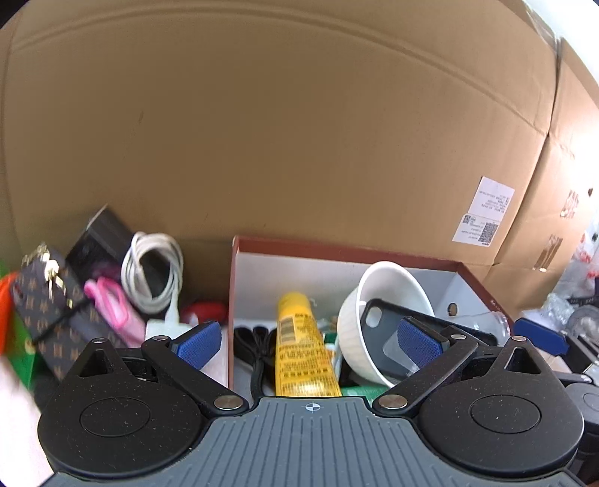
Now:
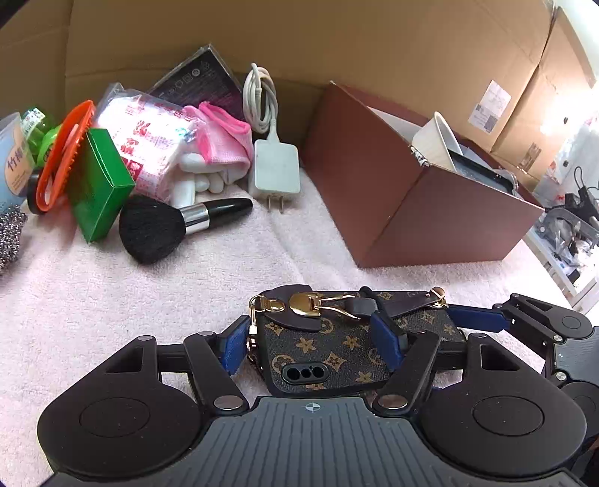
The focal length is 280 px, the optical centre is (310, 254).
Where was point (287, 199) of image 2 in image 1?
hidden
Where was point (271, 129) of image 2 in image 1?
[171, 304]
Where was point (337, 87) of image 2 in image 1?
[233, 251]
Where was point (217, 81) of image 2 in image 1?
[106, 258]
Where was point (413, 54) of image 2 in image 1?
[350, 174]
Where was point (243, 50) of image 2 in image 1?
[138, 210]
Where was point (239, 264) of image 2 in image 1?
hidden
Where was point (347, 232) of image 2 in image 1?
hidden
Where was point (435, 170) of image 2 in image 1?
hidden
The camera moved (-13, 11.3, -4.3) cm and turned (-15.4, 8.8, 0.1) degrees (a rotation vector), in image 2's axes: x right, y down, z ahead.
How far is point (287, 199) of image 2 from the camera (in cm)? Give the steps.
In image 1: hidden, so can't triangulate
Depth ≈ 26.9 cm
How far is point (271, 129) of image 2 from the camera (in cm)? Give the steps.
In image 1: (171, 304)
Lens distortion: too large to triangulate
Depth ≈ 26.6 cm
